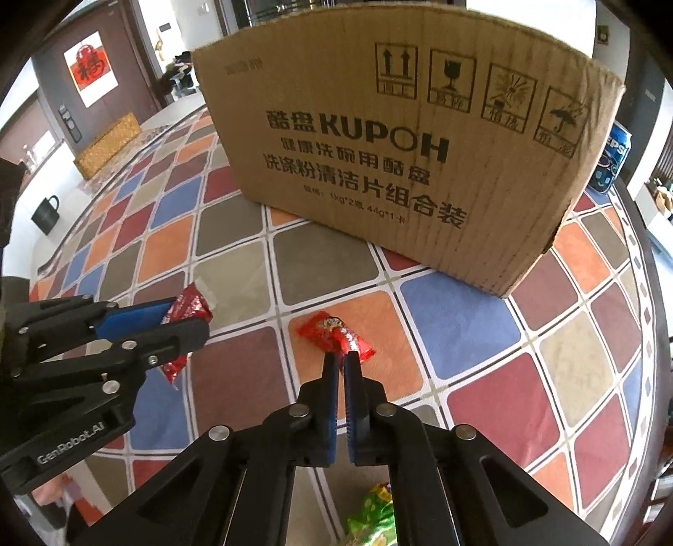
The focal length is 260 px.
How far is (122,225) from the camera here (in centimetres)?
25.7

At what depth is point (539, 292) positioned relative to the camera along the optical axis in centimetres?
14.8

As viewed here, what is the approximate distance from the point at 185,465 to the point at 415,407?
115 mm

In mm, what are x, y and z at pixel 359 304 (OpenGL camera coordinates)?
(12, -9, -161)

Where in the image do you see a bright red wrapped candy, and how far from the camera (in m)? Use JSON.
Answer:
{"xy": [326, 331], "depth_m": 0.142}

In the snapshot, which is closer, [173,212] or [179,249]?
[179,249]

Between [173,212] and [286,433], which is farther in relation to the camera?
[173,212]

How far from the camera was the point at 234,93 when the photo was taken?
11.3 cm

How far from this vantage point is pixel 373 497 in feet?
0.298

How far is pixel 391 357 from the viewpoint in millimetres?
142

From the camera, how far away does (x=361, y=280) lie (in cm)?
17.0

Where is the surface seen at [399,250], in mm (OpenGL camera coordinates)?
(39, 25, -165)

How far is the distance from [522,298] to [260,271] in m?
0.189

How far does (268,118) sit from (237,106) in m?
0.028

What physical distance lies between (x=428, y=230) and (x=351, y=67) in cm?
9.3

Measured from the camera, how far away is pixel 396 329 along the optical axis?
150mm

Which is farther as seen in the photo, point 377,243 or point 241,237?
point 241,237

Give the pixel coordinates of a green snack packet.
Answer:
(374, 516)

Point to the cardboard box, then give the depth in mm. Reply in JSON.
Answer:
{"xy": [400, 167], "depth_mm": 111}

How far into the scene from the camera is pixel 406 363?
0.139 meters
